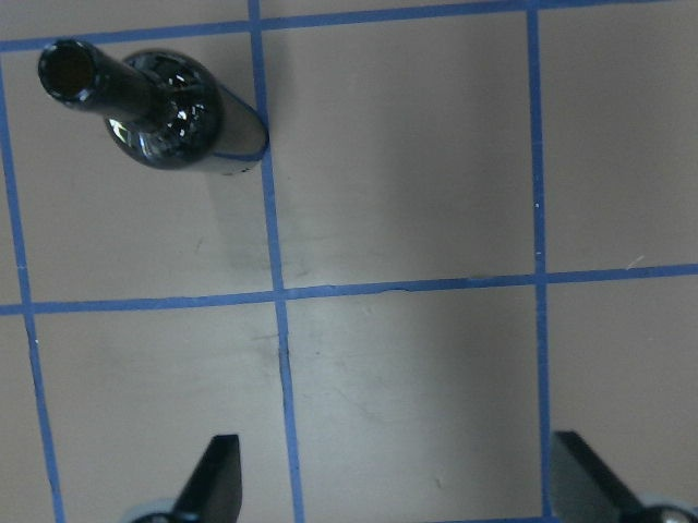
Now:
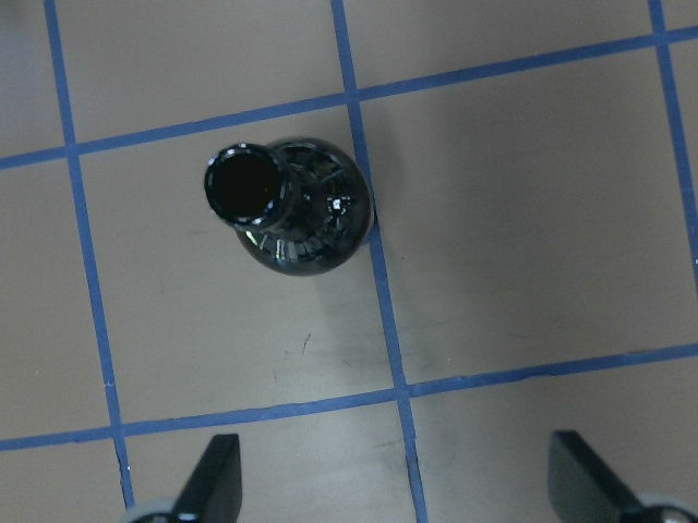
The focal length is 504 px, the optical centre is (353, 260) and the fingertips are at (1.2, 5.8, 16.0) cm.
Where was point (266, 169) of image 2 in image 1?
[86, 60]
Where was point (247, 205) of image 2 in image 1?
[69, 86]
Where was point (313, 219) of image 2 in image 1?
[160, 116]
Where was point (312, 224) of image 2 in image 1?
[160, 120]
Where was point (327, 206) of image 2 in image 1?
[173, 107]
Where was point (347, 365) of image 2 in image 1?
[234, 268]
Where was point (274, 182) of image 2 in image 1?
[90, 70]
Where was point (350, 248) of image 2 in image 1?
[204, 147]
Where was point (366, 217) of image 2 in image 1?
[219, 126]
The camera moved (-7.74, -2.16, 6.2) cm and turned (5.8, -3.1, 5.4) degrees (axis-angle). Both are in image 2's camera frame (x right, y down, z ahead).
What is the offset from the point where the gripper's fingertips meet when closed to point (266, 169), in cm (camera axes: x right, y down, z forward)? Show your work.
In image 1: (86, 60)
Lens distortion: small
Corrected for the turn = (86, 60) rotated by (-5.8, 3.1, -5.4) degrees = (113, 144)
Parallax in x = 113 − 266 = -153 px
Pixels from centre = 113 − 353 = -240 px
Depth = (focal length × move right − pixels from centre × move ahead) / parallax = (504 × (-7.74) − (-240) × 6.2) / (-153) = (-3900.96 − (-1488)) / (-153) = -2412.96 / (-153) = 15.8 cm
Right of the camera = (x − centre x) × depth / focal length = (266 − 353) × 15.8 / 504 = -2.7 cm
Down from the camera = (y − centre y) × depth / focal length = (169 − 260) × 15.8 / 504 = -2.9 cm
Offset = (right, down, depth) − fingertips = (-2.7, -2.9, 15.8) − (1.2, 5.8, 16.0) = (-3.9, -8.7, -0.2) cm
Is that point where the fingertips would close? no
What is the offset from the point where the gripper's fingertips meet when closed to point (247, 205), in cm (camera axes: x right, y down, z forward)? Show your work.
In image 1: (69, 86)
Lens distortion: small
Corrected for the turn = (69, 86) rotated by (-5.8, 3.1, -5.4) degrees = (99, 170)
Parallax in x = 99 − 247 = -148 px
Pixels from centre = 99 − 353 = -254 px
Depth = (focal length × move right − pixels from centre × move ahead) / parallax = (504 × (-7.74) − (-254) × 6.2) / (-148) = (-3900.96 − (-1574.8)) / (-148) = -2326.16 / (-148) = 15.7 cm
Right of the camera = (x − centre x) × depth / focal length = (247 − 353) × 15.7 / 504 = -3.3 cm
Down from the camera = (y − centre y) × depth / focal length = (205 − 260) × 15.7 / 504 = -1.7 cm
Offset = (right, down, depth) − fingertips = (-3.3, -1.7, 15.7) − (1.2, 5.8, 16.0) = (-4.5, -7.5, -0.3) cm
Is that point where the fingertips would close? no
